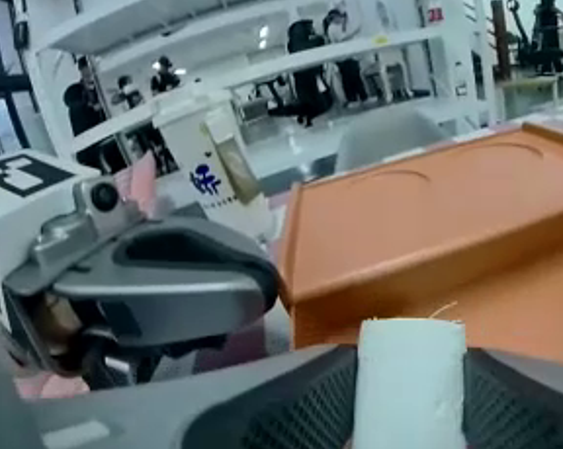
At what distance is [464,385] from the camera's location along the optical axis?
0.08 m

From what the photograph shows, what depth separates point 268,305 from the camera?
0.455 ft

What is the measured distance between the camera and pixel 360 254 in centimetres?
16.2

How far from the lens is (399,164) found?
0.25m

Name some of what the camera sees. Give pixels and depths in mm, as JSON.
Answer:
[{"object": "small white roll", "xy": [407, 414], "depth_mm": 81}]

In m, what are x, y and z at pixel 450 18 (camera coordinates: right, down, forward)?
(0.813, -1.147, 1.199)

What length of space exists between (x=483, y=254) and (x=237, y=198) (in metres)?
0.26

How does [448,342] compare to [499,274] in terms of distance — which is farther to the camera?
[499,274]

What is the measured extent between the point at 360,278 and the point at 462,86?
1.67 meters

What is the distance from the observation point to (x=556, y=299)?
0.426ft

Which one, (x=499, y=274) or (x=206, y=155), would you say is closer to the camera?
(x=499, y=274)

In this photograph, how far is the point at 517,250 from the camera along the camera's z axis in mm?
157

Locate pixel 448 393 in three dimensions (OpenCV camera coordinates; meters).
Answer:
(0.049, 0.058, 0.079)

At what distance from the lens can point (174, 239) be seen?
0.19 metres

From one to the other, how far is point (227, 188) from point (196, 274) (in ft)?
0.69

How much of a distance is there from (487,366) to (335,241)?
0.405 ft

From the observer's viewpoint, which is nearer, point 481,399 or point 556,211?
point 481,399

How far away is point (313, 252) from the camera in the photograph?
18.3 centimetres
